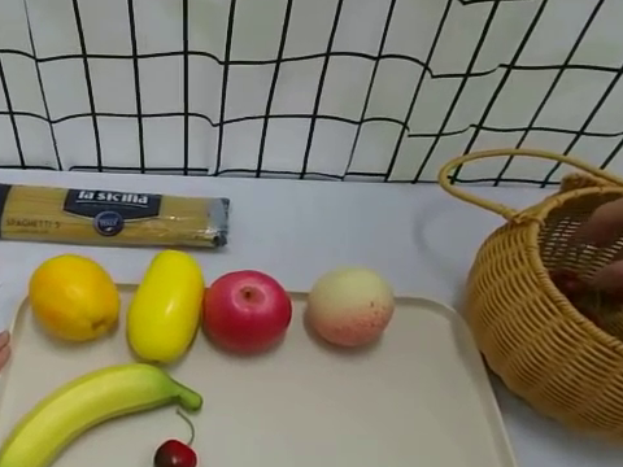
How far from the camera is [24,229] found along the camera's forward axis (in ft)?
2.009

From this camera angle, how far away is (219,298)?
1.838 ft

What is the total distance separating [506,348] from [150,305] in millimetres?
296

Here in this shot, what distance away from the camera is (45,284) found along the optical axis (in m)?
0.516

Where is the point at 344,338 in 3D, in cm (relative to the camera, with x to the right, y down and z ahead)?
(2.6, 10.2, 58.8)

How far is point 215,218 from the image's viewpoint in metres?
0.662

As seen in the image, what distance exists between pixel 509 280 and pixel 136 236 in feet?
1.112

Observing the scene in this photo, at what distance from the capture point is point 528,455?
585mm

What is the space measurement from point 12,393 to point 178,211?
256mm

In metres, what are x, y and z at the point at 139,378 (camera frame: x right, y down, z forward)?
(-0.140, 0.134, 0.513)

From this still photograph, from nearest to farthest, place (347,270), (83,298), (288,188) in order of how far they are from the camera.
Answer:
1. (83,298)
2. (347,270)
3. (288,188)

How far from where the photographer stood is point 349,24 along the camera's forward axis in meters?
0.625

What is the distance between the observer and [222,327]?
0.560m

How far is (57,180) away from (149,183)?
0.103 m

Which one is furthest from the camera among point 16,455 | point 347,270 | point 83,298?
point 347,270

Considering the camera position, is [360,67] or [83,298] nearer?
[83,298]

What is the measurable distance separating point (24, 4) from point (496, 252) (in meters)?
0.493

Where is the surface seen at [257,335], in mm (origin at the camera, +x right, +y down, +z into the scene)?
(-48, 99, 569)

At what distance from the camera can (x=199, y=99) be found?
666mm

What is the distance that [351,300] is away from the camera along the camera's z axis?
574 millimetres

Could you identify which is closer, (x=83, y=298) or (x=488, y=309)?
(x=83, y=298)

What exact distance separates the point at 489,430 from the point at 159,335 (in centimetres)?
28.8

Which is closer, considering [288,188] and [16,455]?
[16,455]
